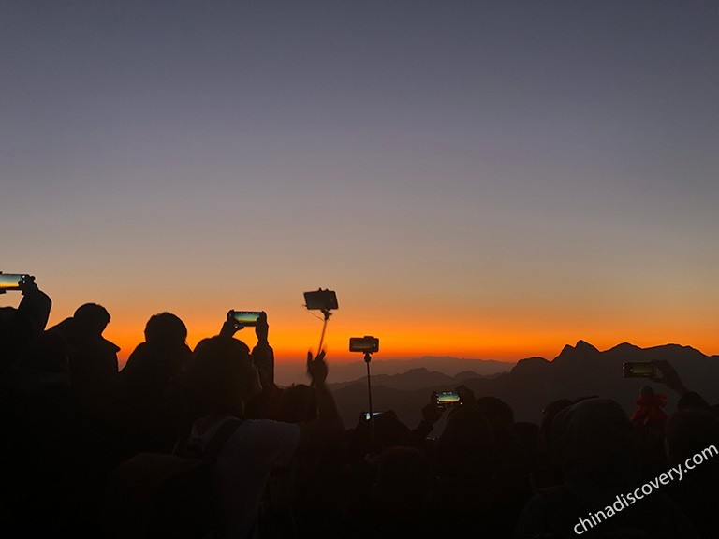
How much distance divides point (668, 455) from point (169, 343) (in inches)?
127

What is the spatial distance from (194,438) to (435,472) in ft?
7.20

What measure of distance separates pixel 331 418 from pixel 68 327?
2.32 m

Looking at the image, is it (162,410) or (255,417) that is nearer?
(162,410)

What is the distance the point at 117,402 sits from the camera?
3439 mm

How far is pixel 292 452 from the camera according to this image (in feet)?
8.63

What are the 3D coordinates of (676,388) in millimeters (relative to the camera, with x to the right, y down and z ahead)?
(2981, 1123, 5395)

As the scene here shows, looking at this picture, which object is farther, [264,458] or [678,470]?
[678,470]

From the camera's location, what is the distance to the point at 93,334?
413 cm

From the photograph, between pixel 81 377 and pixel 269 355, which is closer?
pixel 81 377

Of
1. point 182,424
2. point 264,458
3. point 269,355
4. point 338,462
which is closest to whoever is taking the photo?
point 264,458

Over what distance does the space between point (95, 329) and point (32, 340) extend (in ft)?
2.85

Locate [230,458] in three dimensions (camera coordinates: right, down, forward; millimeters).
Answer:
(-566, 834, 2521)

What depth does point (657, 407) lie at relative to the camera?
595cm

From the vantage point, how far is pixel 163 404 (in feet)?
11.1

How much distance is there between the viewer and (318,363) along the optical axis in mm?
3287

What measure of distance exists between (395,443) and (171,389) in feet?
8.51

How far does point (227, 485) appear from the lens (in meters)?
2.48

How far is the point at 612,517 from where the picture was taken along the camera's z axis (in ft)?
7.93

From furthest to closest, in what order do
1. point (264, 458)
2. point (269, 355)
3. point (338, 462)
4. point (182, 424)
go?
point (269, 355) → point (338, 462) → point (182, 424) → point (264, 458)

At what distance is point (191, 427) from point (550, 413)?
2.43 m

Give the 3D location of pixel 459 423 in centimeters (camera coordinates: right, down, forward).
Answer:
(69, 107, 397)

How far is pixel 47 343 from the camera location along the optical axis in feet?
11.2
